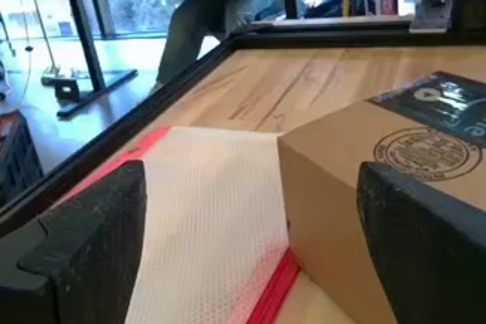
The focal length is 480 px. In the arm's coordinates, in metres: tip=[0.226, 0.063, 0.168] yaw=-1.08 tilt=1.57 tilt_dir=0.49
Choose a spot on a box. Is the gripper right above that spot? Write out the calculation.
Box: at (480, 150)
Going straight down, the gripper lands: below the image
Gap right in the image ≈ 0.123 m
Gap up in the image ≈ 0.130 m
Image right, in the arm's axes = (cos(yaw), sin(yaw)) = (cos(-1.08), sin(-1.08)) = (0.471, -0.882)
Image up, in the arm's axes = (-sin(yaw), cos(yaw)) = (0.882, 0.471)
Move = gap right × image right + gap up × image up = 0.123 × (0.471, -0.882) + 0.130 × (0.882, 0.471) = (0.173, -0.047) m
New position = tip + move = (0.226, 0.063) + (0.173, -0.047) = (0.399, 0.016) m
Distance to move = √(0.173² + (-0.047)²) = 0.179 m
Lined up (within 0.02 m)? 0.179 ≥ 0.02, so no
